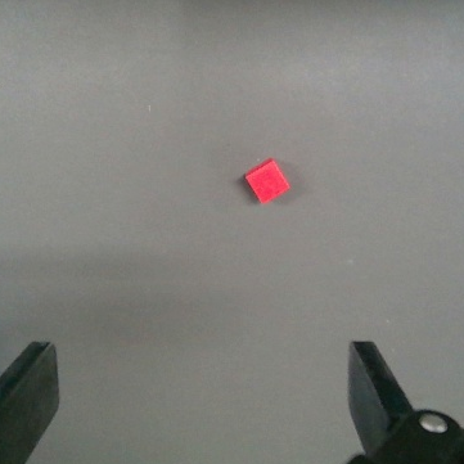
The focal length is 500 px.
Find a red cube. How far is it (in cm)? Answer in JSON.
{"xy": [266, 179], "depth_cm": 56.0}
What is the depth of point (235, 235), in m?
0.582
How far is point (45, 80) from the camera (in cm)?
56.5
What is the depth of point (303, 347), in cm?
59.5
